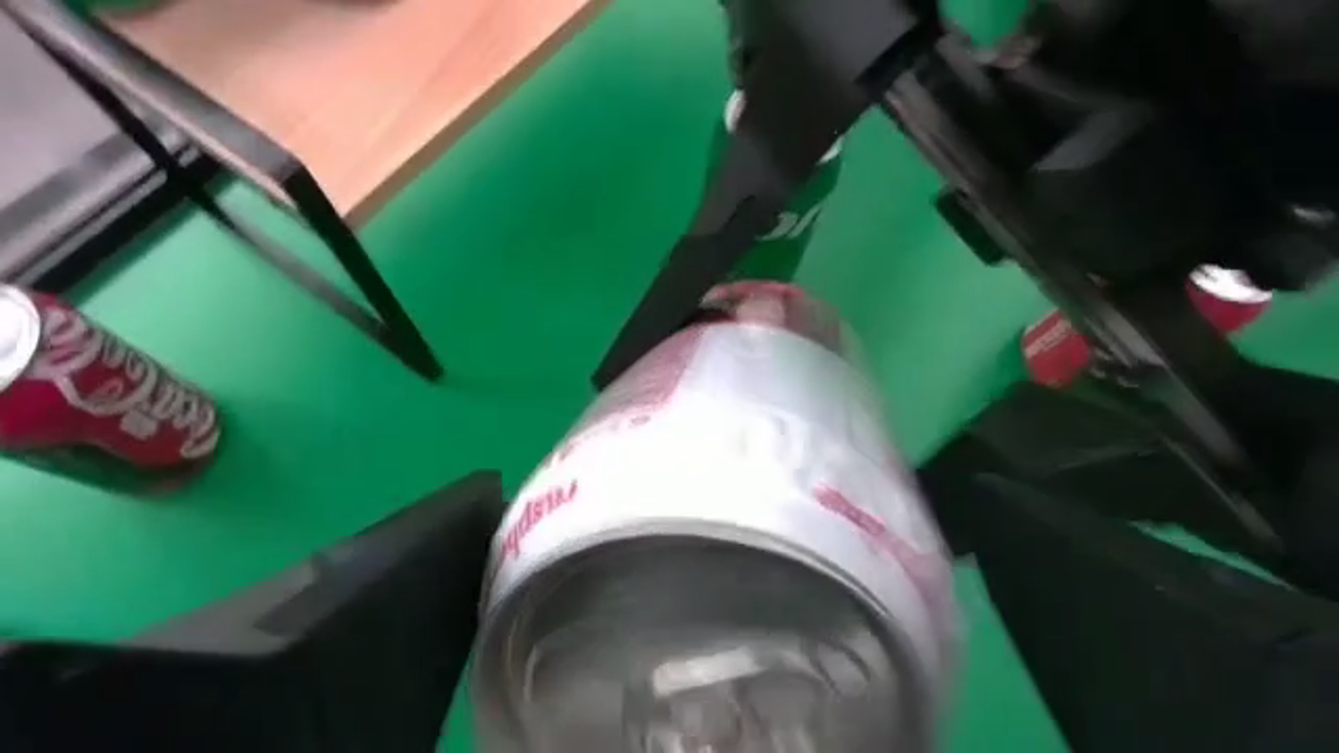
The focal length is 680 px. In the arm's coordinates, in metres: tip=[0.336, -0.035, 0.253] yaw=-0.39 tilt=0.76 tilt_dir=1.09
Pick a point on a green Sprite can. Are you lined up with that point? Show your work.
Green Sprite can: pixel (775, 258)
Where the gripper would land if lowered vertically: (738, 500)
Error right in the picture ~ 0.063 m
Error up in the picture ~ 0.187 m
Picture right, in the arm's axes = (cos(yaw), sin(yaw)) = (cos(-0.39), sin(-0.39)) = (0.925, -0.380)
Picture up, in the arm's axes = (-sin(yaw), cos(yaw)) = (0.380, 0.925)
Move = error right * picture right + error up * picture up = 0.063 * (0.925, -0.380) + 0.187 * (0.380, 0.925) = (0.129, 0.149) m
Goal = tip + move = (0.336, -0.035) + (0.129, 0.149) = (0.465, 0.114) m
Distance to move = sqrt(0.129**2 + 0.149**2) = 0.197 m
Lined up (within 0.02 m)? 0.197 >= 0.02, so no
